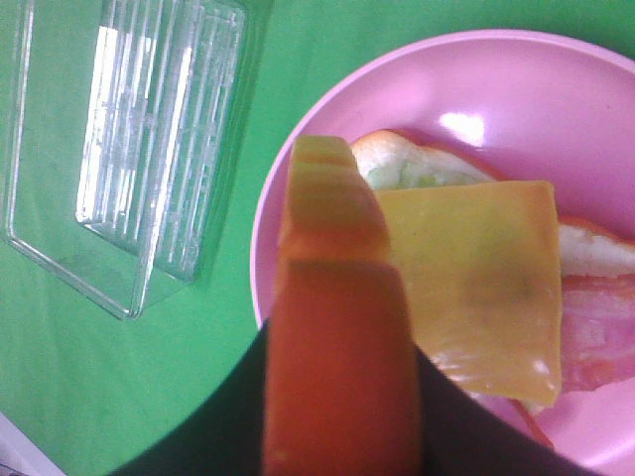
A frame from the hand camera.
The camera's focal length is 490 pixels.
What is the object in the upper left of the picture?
A clear plastic container
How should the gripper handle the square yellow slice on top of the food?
Hold it lightly by an edge so it doesn't tear or get squashed.
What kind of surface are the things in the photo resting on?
They are resting on a plain green surface.
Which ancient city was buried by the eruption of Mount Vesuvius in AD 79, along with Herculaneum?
Pompeii
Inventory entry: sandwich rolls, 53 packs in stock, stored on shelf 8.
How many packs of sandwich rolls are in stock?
There are 53 packs of sandwich rolls in stock.
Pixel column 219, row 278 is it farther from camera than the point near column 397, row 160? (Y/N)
Y
